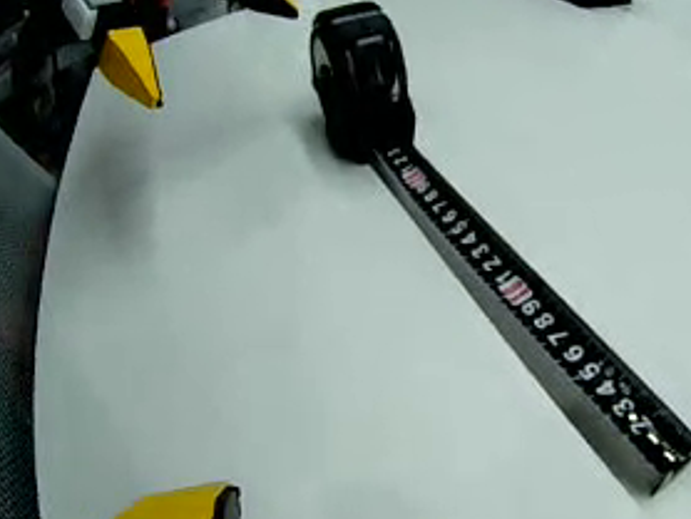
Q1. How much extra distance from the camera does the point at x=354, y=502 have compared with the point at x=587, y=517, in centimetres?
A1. 2.5 centimeters

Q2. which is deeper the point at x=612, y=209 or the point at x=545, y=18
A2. the point at x=545, y=18

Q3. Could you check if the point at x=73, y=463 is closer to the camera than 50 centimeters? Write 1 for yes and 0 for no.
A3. 1

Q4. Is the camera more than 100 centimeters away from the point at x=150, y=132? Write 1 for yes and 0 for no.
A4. 0

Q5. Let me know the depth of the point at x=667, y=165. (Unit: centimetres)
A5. 27.4 centimeters

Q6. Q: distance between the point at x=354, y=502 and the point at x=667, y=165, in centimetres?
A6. 26.1 centimeters

